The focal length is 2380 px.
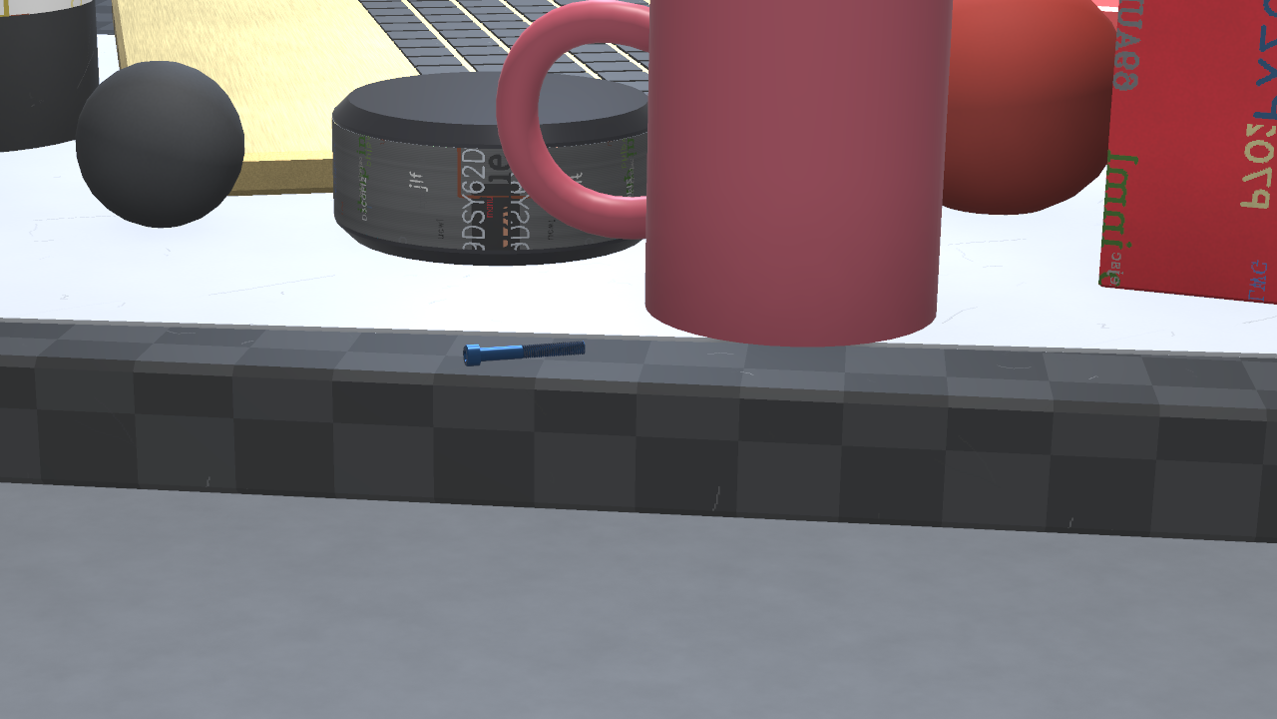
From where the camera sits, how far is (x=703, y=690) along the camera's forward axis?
2017mm

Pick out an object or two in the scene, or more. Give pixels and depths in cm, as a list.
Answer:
- bolt (520, 352): 50.6 cm
- can (460, 176): 57.3 cm

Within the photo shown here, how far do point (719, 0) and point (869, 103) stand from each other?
0.039 m

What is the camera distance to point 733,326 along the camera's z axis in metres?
0.521

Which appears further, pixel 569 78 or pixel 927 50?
pixel 569 78

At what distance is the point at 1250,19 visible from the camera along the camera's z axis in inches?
21.40

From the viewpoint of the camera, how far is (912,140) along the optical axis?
51.6 cm

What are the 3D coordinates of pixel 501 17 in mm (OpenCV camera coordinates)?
(-52, -128, 893)

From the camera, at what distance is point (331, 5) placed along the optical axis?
36.34 inches

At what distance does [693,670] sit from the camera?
80.96 inches

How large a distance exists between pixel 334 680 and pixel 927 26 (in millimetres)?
1585

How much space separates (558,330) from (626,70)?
270mm

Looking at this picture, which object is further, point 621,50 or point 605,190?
point 621,50

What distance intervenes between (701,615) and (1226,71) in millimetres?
1655

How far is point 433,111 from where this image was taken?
58.9cm

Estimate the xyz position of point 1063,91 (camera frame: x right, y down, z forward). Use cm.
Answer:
(10.9, -6.9, 60.9)

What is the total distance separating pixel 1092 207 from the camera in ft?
2.154

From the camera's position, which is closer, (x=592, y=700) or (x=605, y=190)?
(x=605, y=190)
